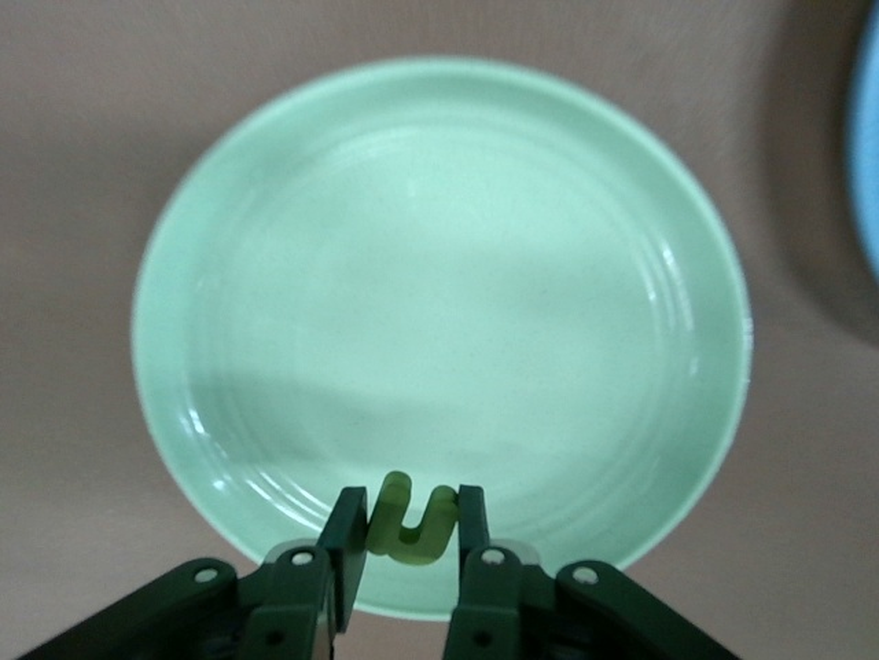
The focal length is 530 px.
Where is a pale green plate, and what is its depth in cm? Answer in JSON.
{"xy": [249, 277], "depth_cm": 18.1}
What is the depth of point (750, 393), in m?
0.201
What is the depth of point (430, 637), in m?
0.252
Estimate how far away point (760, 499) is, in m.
0.219
